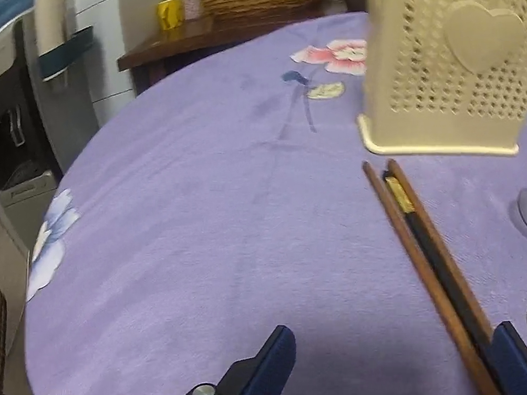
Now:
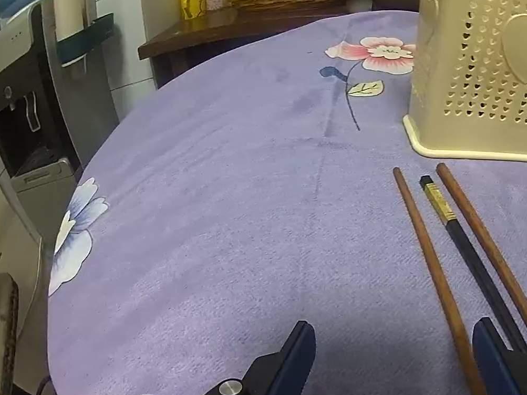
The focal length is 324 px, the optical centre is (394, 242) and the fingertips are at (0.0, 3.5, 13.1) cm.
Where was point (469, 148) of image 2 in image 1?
[421, 143]
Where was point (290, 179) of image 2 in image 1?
[243, 182]
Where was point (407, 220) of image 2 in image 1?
[352, 218]
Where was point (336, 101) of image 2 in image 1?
[295, 104]
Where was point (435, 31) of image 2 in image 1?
[378, 26]
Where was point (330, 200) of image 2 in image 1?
[279, 200]
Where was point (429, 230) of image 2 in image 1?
[373, 226]
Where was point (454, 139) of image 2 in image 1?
[405, 135]
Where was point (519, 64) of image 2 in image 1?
[466, 54]
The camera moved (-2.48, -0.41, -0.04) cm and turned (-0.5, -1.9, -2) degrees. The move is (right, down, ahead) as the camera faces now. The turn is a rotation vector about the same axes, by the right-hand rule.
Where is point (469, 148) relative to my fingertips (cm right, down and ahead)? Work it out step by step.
In image 1: (421, 143)
Lens distortion: too large to triangulate
Estimated depth ≈ 23.1 cm
Right of the camera ≈ 5.6 cm
Down from the camera ≈ -7.1 cm
Offset = (right, down, depth) - fingertips = (5.6, -7.1, 23.1) - (0.0, 3.5, 13.1) = (5.6, -10.6, 10.0) cm
Would closing now pinch that exact spot? no
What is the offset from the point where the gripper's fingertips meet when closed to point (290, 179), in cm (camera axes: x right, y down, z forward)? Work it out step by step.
In image 1: (243, 182)
Lens distortion: too large to triangulate
Estimated depth ≈ 19.5 cm
Right of the camera ≈ -6.6 cm
Down from the camera ≈ -4.0 cm
Offset = (right, down, depth) - fingertips = (-6.6, -4.0, 19.5) - (0.0, 3.5, 13.1) = (-6.6, -7.5, 6.4) cm
Would closing now pinch that exact spot? no
